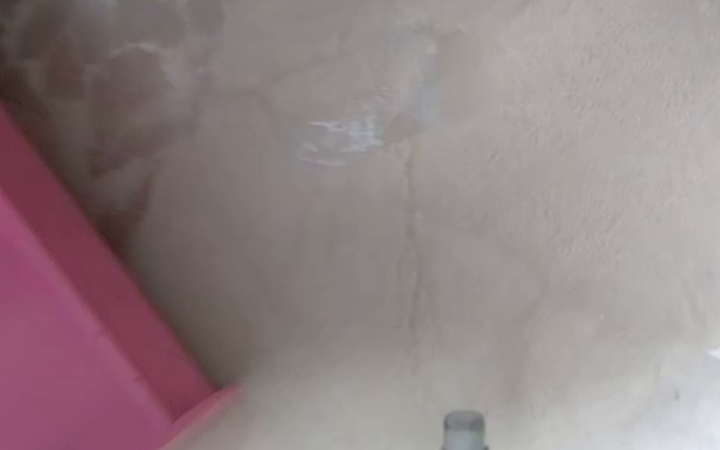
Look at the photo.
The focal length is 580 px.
[request] What distance separates the spot at <598, 349> from the spot at <248, 178>? Use m.
[reply] ~0.100 m.
[request] the spot at <598, 349> or the spot at <120, 315> nearer to camera
[reply] The spot at <598, 349>.
[request] How far from the camera would you say the spot at <365, 200> is? Use m.
[reply] ~0.152 m.
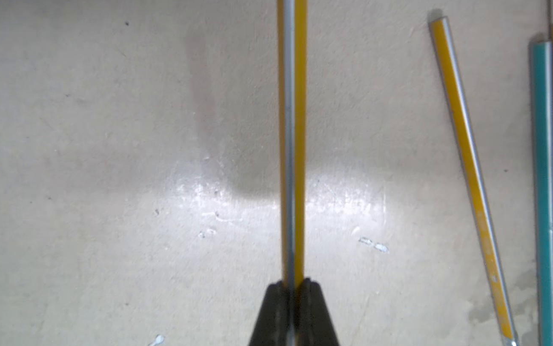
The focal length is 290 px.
[request] What distance separates the spot at <462, 277> from the spot at <486, 96>? Use m.
[reply] ~0.091 m.
[request] the spot at <486, 96> or the spot at <28, 263> nearer to camera
[reply] The spot at <486, 96>.
[request] How far from the camera would you say the spot at <393, 212> is? Use m.
[reply] ~0.141 m.
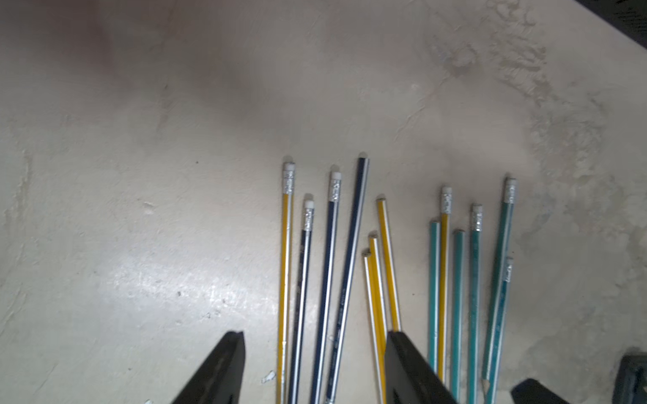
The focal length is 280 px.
[request] What distance separates the spot at <111, 84> from the pencils located at <392, 290>? Use m.
[reply] ~0.216 m.
[request] the pencils located at <392, 290> or the spot at <111, 84> nearer to camera
[reply] The spot at <111, 84>.
[request] How far from the camera would you say the spot at <386, 153> is? Use m.
[reply] ~0.201 m.
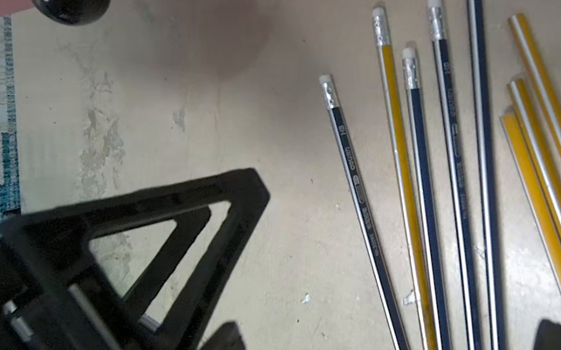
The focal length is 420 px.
[request] What distance separates the spot at <517, 75> from the yellow pencils located at <555, 183>? Use m.
[reply] ~0.046 m.
[request] the yellow pencils located at <555, 183> or the black pencils located at <459, 197> nearer to camera
[reply] The yellow pencils.
[request] How far from the camera would you say the spot at <476, 95> is? Use m.
[reply] ~0.173 m.
